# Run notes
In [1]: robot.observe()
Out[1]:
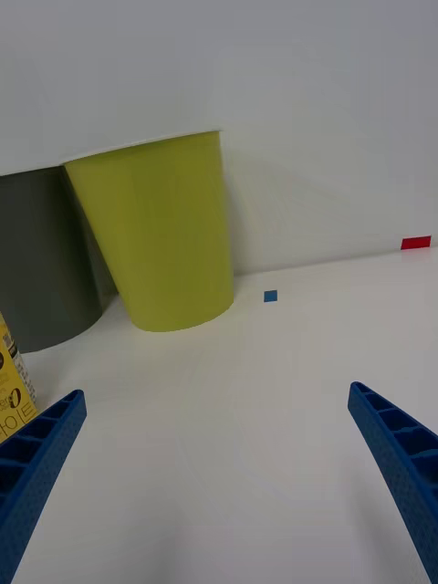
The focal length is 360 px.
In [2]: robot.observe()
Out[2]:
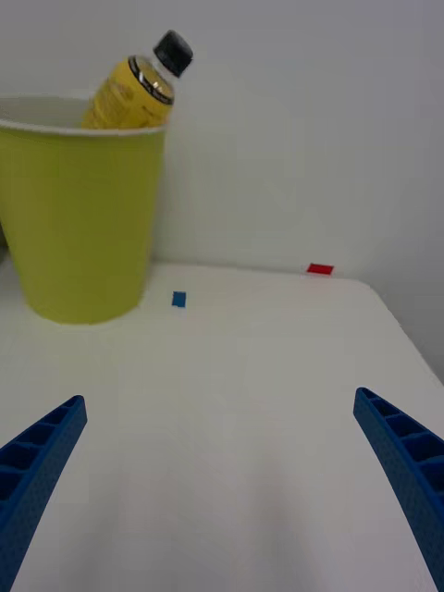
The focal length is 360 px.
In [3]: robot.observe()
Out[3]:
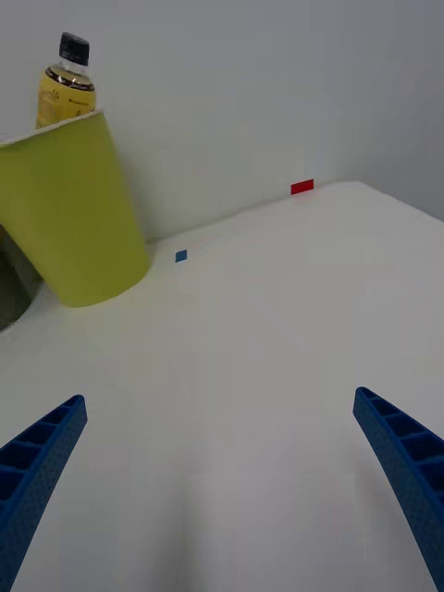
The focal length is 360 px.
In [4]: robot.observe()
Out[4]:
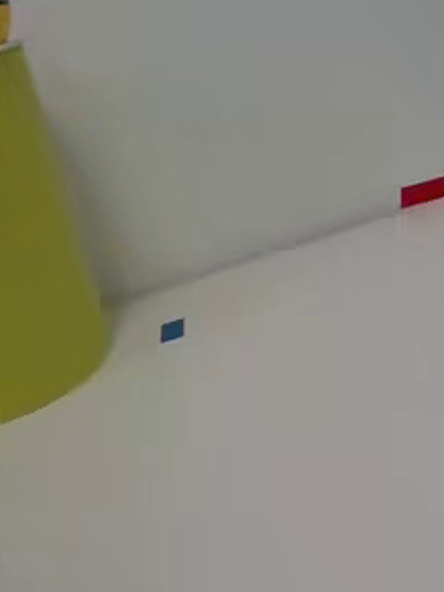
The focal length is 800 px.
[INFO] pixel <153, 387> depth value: 54 cm.
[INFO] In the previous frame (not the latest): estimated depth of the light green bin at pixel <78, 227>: 47 cm.
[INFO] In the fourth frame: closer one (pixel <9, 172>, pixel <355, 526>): Pixel <355, 526>.
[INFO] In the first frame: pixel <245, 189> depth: 56 cm.
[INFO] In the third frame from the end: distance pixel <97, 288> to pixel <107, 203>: 11 cm.
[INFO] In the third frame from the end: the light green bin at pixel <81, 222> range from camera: 37 cm.
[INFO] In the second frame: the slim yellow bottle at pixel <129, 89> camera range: 32 cm.
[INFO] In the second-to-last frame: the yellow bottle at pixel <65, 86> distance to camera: 41 cm.
